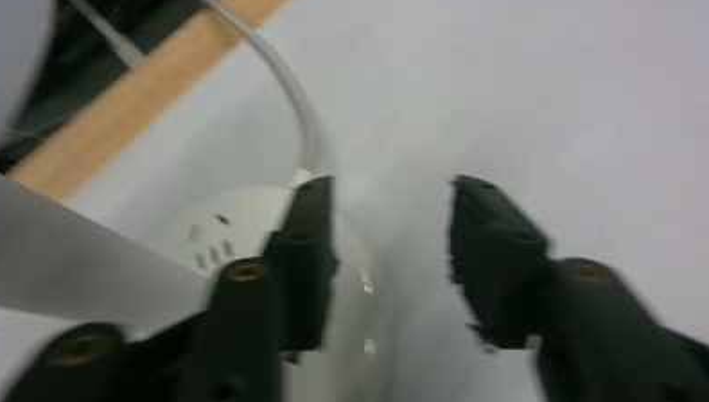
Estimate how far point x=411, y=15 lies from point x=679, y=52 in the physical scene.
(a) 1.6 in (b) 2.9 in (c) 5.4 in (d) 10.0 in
c

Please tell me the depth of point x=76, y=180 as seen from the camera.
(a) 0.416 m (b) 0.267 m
b

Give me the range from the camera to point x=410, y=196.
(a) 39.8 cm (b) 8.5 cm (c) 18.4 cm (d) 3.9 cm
c

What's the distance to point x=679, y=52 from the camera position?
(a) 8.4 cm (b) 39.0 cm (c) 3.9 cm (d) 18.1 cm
d

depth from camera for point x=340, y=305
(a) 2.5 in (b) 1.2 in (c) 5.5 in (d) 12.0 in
c

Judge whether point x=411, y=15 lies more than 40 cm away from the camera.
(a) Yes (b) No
b

